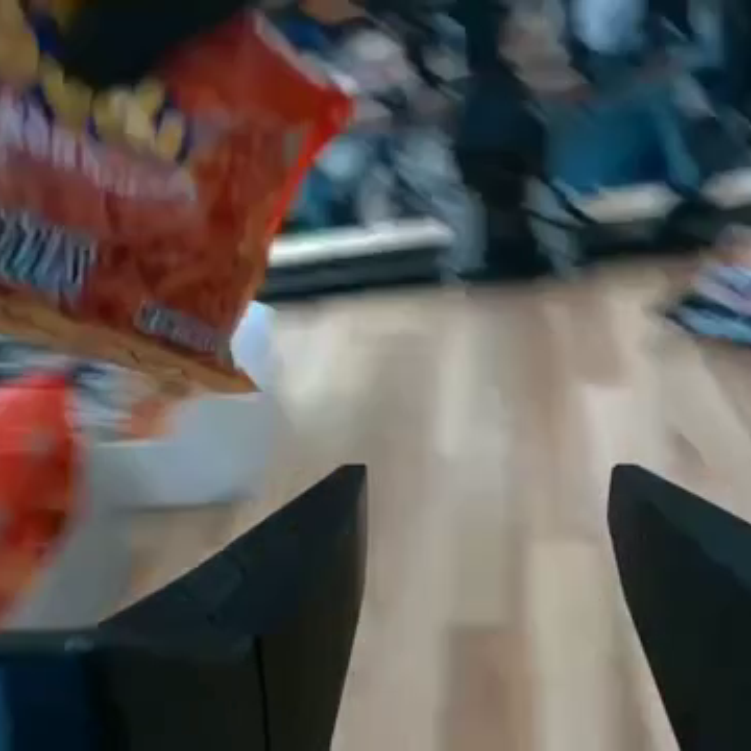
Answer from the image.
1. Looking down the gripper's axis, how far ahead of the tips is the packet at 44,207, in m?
Around 0.051 meters forward.
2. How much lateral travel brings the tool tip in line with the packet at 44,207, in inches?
Estimate: 3.7 inches left.
